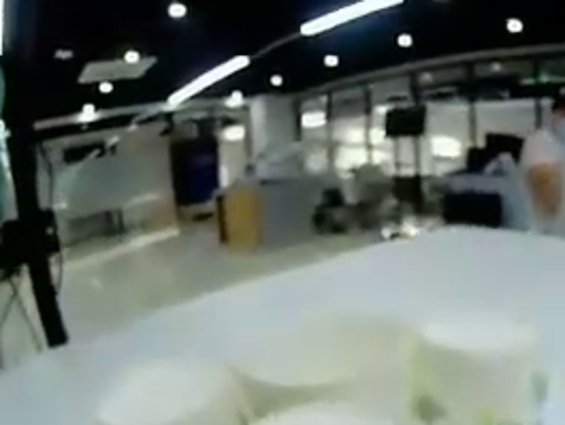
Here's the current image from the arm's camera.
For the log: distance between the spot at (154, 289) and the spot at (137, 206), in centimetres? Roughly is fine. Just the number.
228
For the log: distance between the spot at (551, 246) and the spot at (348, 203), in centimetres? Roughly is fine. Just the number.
505
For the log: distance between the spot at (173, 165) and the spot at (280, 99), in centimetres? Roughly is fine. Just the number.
165
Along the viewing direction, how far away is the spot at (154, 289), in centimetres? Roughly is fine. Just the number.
420
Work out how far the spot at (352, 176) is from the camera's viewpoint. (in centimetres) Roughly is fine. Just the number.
573
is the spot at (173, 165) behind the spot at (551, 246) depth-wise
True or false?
true
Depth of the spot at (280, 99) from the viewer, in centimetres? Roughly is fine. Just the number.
594
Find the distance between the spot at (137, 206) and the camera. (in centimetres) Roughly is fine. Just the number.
617
